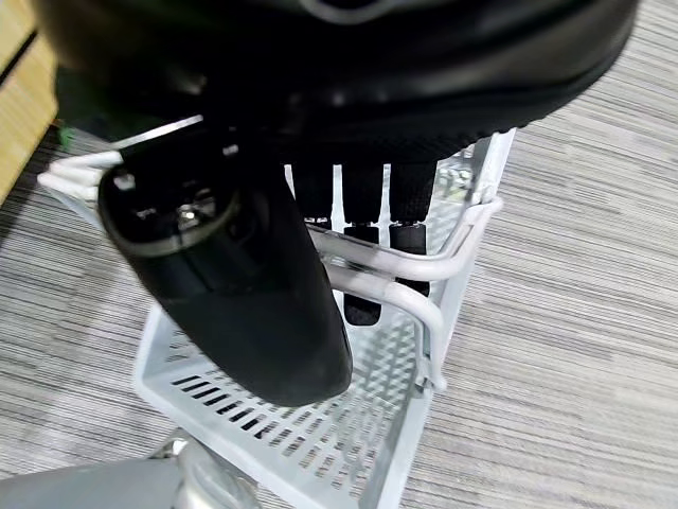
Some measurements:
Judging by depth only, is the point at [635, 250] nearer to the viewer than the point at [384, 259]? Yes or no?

no

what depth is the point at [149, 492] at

0.158 m

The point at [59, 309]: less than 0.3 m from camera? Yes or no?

no

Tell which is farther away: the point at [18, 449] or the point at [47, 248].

the point at [47, 248]

